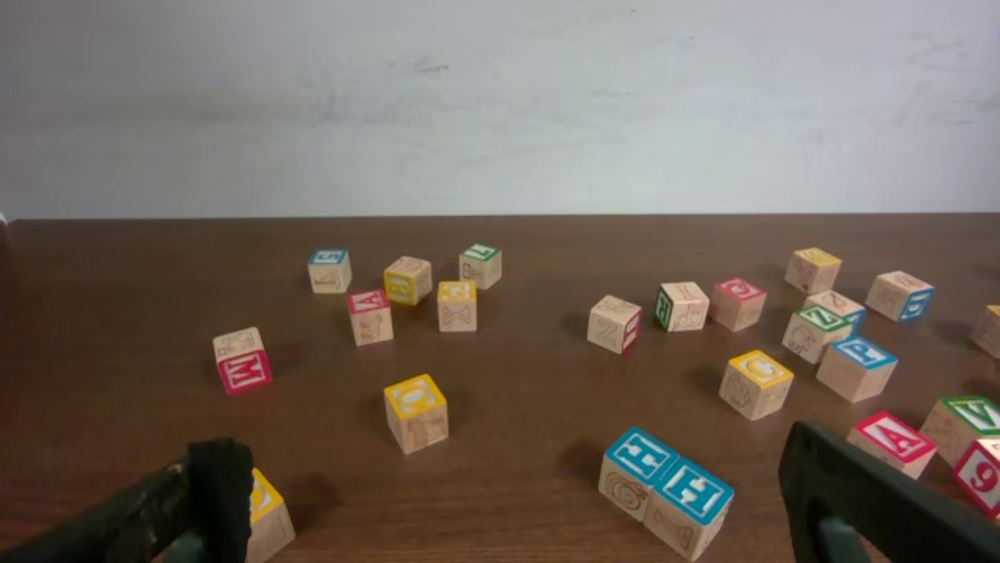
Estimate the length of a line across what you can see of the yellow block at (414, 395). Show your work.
Real span ≈ 2.8 cm
Endpoints: (392, 404), (436, 388)
Span in pixels = √((436 - 392)² + (404 - 388)²) = 47 px
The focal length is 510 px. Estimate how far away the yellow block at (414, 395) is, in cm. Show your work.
Depth = focal length · real span / span in pixels = 510 · 2.8 / 47 = 30.4 cm
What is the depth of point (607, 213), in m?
0.640
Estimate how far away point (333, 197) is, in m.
0.614
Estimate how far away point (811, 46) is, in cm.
54.9
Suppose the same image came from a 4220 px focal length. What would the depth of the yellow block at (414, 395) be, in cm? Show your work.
Depth = focal length · real span / span in pixels = 4220 · 2.8 / 47 = 251.4 cm
